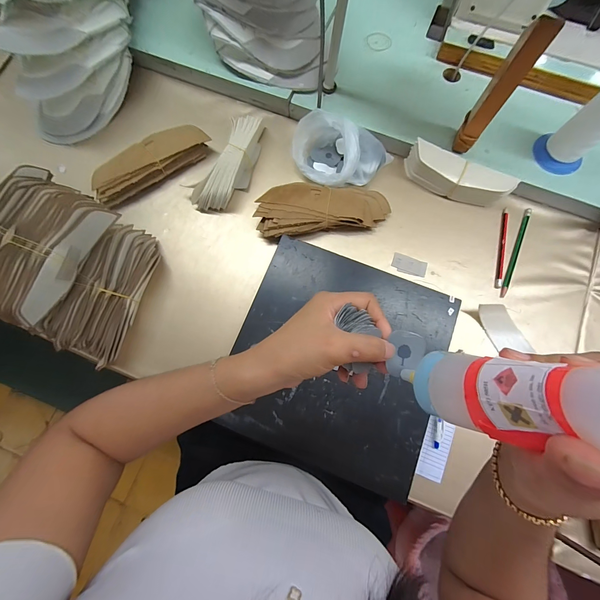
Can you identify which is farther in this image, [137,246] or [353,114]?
[353,114]

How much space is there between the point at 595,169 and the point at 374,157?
1.229 ft

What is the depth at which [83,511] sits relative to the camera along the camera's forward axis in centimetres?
22.8

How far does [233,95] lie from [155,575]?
0.671 meters

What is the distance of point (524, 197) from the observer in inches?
19.92

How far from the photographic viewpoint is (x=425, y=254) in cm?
49.1

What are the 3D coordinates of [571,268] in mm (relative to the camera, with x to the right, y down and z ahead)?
(450, -52, 480)

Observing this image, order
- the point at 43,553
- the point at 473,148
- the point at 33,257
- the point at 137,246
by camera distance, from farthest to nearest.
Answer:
the point at 473,148
the point at 137,246
the point at 33,257
the point at 43,553

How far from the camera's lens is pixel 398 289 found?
1.485ft

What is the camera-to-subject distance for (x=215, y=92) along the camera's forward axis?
54.8 cm

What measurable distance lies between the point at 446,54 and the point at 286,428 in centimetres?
70.8

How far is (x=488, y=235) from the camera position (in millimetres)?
498

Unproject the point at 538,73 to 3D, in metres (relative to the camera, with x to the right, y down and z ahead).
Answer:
(0.424, -0.402, 0.514)

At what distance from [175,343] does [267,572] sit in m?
0.330

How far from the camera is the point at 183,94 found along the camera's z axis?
1.792 feet

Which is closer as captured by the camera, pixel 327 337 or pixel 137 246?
pixel 327 337

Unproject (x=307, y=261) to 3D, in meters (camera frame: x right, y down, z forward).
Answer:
(0.012, -0.061, 0.462)

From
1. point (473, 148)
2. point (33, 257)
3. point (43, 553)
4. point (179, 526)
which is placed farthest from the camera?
point (473, 148)

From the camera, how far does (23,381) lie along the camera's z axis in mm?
1405

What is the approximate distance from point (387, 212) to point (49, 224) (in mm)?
494

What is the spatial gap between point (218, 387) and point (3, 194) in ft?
1.334

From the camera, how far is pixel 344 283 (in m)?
0.458

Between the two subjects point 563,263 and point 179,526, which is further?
point 563,263
